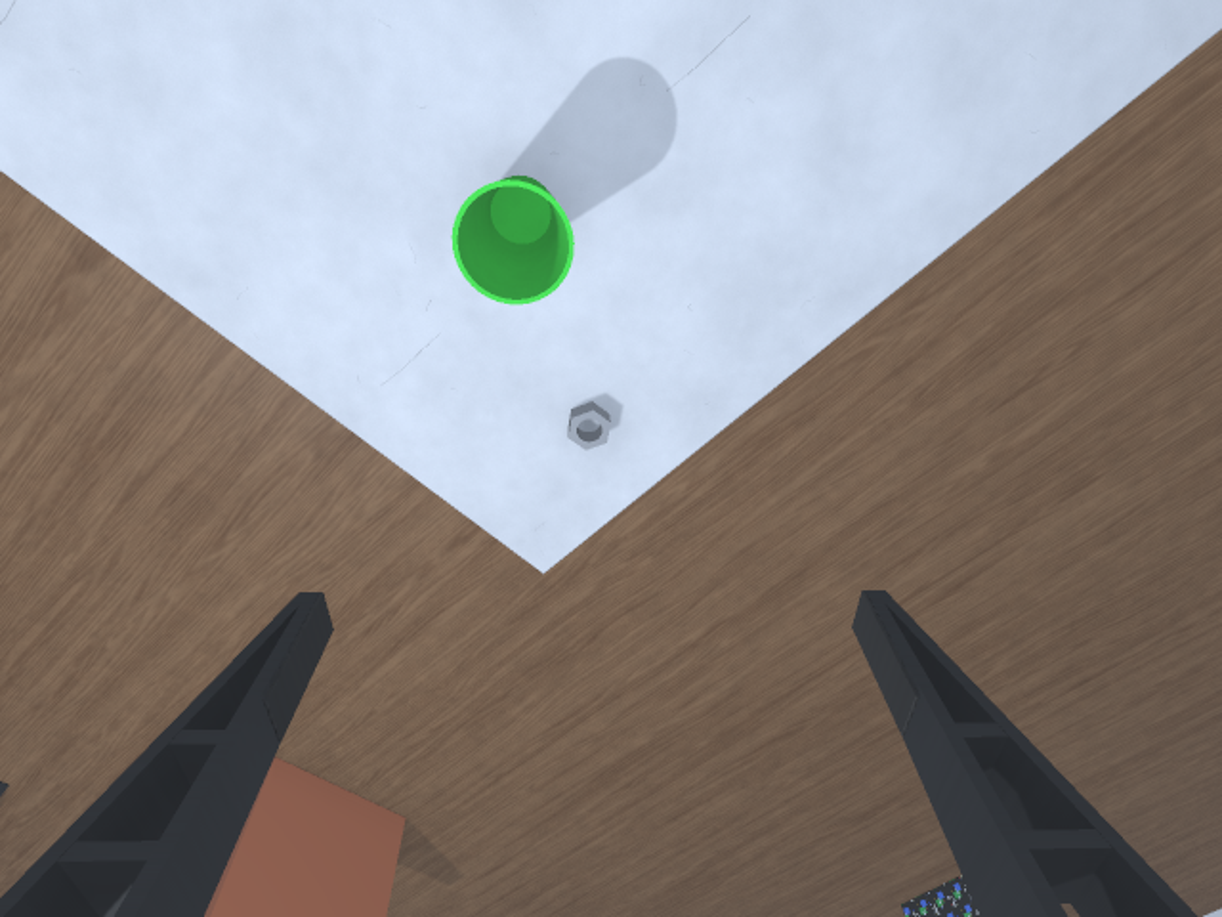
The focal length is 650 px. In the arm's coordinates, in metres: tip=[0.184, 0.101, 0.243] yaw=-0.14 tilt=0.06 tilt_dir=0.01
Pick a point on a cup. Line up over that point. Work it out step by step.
Cup: pixel (512, 241)
Going straight down, the gripper lands at: (564, 238)
Gap right in the image ≈ -0.036 m
Gap up in the image ≈ -0.018 m
Image right, in the arm's axes = (cos(yaw), sin(yaw)) = (cos(-0.14), sin(-0.14)) = (0.990, -0.140)
Image up, in the arm's axes = (-sin(yaw), cos(yaw)) = (0.140, 0.990)
Move = gap right × image right + gap up × image up = -0.036 × (0.990, -0.140) + (-0.018) × (0.140, 0.990) = (-0.038, -0.013) m
Goal = tip + move = (0.184, 0.101) + (-0.038, -0.013) = (0.146, 0.088) m
Distance to move = √((-0.038)² + (-0.013)²) = 0.040 m
Lined up before the move (within 0.02 m)? 0.040 ≥ 0.02, so no
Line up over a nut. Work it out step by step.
Nut: pixel (594, 436)
Going straight down, the gripper lands at: (564, 238)
Gap right in the image ≈ 0.021 m
Gap up in the image ≈ -0.174 m
Image right, in the arm's axes = (cos(yaw), sin(yaw)) = (cos(-0.14), sin(-0.14)) = (0.990, -0.140)
Image up, in the arm's axes = (-sin(yaw), cos(yaw)) = (0.140, 0.990)
Move = gap right × image right + gap up × image up = 0.021 × (0.990, -0.140) + (-0.174) × (0.140, 0.990) = (-0.004, -0.175) m
Goal = tip + move = (0.184, 0.101) + (-0.004, -0.175) = (0.180, -0.074) m
Distance to move = √((-0.004)² + (-0.175)²) = 0.175 m
Lined up before the move (within 0.02 m)? 0.175 ≥ 0.02, so no
